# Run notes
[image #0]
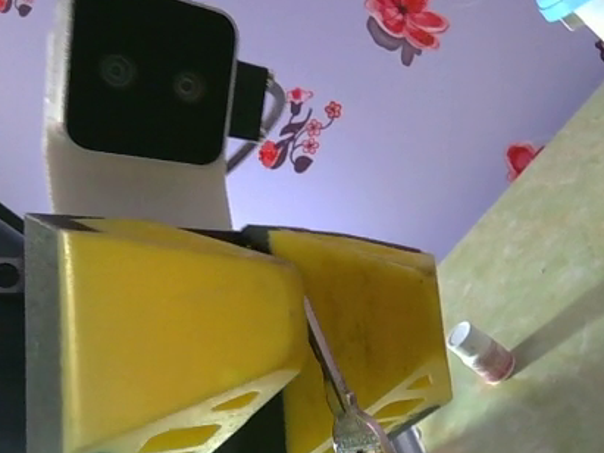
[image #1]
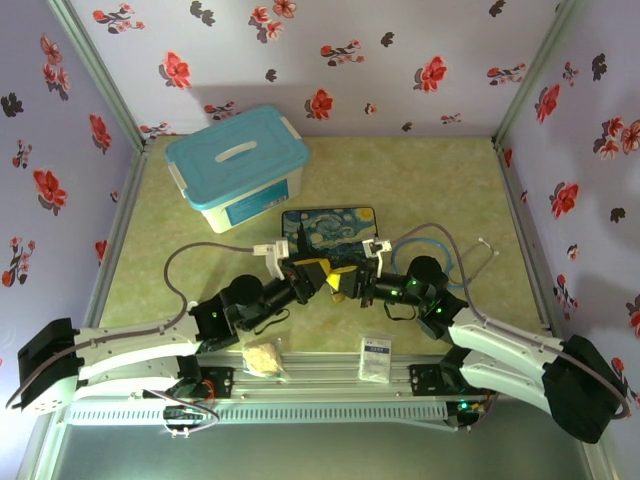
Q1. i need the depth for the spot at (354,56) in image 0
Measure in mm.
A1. Along the camera's viewing axis, the spot at (354,56) in image 0 is 696 millimetres out.

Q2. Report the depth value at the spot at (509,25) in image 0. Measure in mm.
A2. The depth of the spot at (509,25) in image 0 is 694 millimetres.

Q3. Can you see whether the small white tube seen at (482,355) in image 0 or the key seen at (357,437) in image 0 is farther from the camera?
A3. Ranking the small white tube seen at (482,355) in image 0 and the key seen at (357,437) in image 0 by depth, the farther comes out as the small white tube.

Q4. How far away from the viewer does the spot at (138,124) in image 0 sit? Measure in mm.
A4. The camera sees the spot at (138,124) in image 0 at a depth of 159 millimetres.

